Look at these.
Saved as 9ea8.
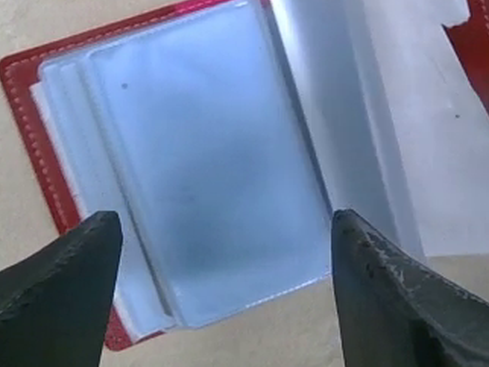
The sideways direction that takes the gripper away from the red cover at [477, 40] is left.
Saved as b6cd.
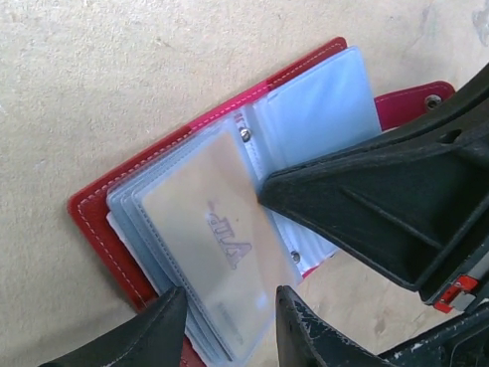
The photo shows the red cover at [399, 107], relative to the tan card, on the right.
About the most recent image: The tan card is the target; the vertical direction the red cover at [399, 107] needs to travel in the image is down.
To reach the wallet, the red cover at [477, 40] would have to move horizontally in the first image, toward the left.
